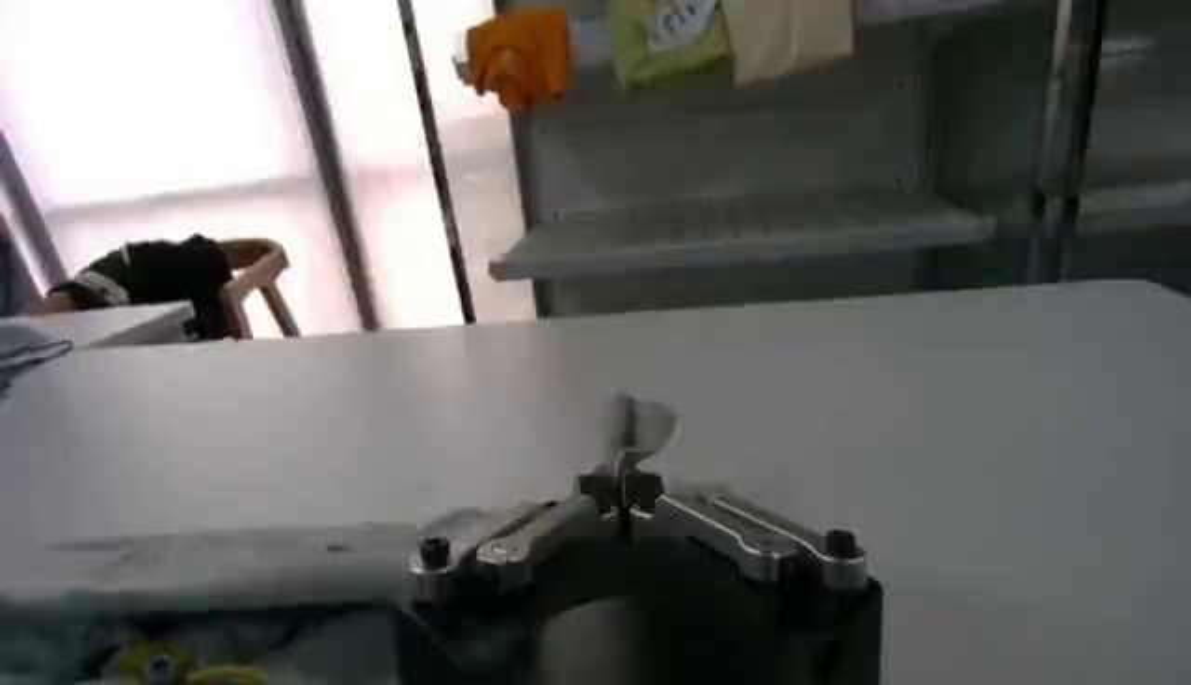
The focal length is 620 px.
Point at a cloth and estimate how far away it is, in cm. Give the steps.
Location: (518, 45)
Opposite edges: (470, 64), (570, 57)
Size in pixels = √((570 − 470)² + (64 − 57)²) = 100 px
Real size ≈ 18.1 cm
Depth = focal length × real size ÷ size in pixels = 620 × 18.1 ÷ 100 = 112.2 cm
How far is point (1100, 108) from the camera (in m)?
1.222
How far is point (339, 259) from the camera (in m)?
1.965
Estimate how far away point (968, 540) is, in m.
0.273
